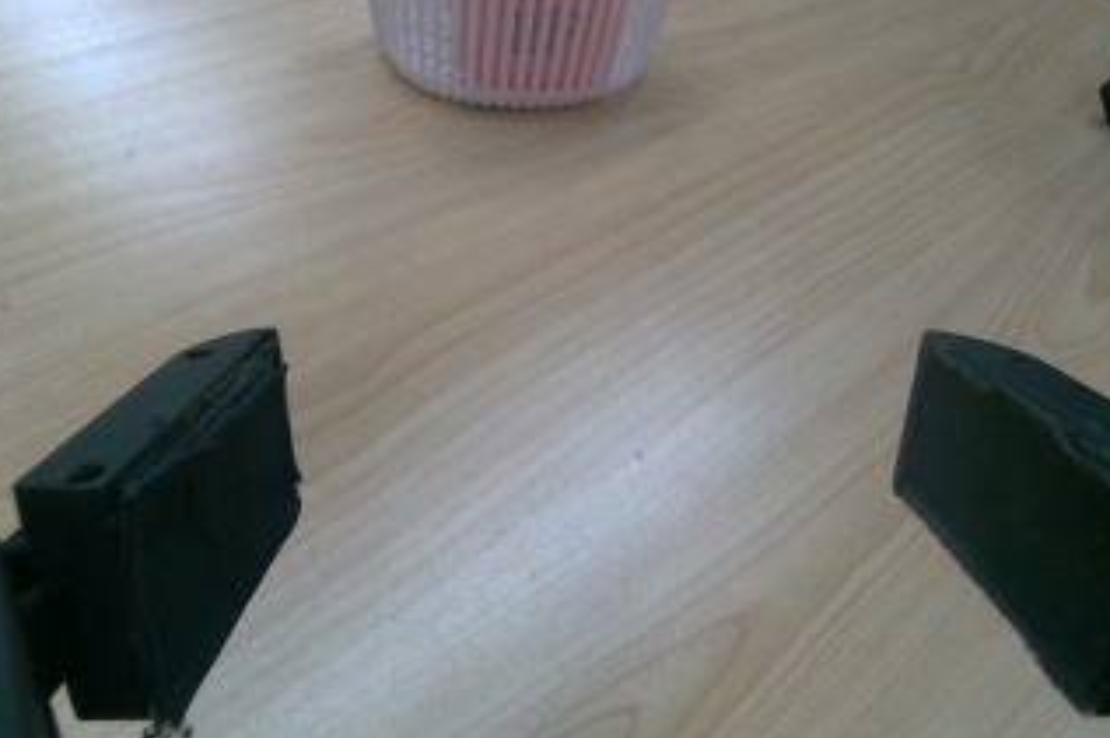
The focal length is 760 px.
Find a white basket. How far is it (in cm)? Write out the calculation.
Location: (505, 33)
Endpoints: (379, 34), (656, 34)
Size in pixels = 656 - 379 = 277 px
True size ≈ 11.5 cm
Distance = focal length × true size / size in pixels = 760 × 11.5 / 277 = 31.6 cm
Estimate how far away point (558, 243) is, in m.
0.28
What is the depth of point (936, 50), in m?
0.41
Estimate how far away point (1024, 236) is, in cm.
31.9
